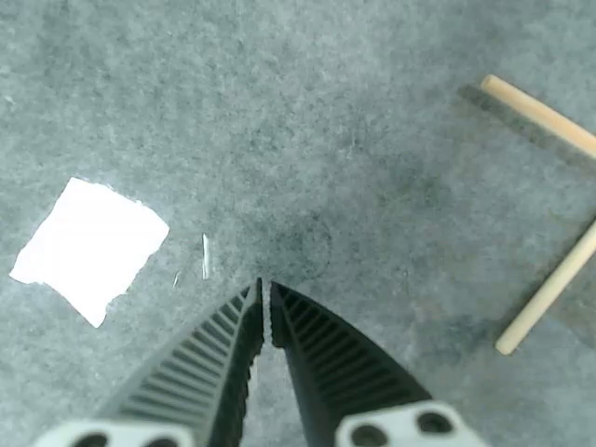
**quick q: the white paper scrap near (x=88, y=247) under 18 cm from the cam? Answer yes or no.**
Yes

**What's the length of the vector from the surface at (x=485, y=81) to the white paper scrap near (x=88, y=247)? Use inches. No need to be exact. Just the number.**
5

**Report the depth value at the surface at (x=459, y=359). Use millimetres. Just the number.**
158

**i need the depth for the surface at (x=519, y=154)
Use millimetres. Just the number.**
143

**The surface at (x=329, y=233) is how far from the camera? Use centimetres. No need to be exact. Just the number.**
14

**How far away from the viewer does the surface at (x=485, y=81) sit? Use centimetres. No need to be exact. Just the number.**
14

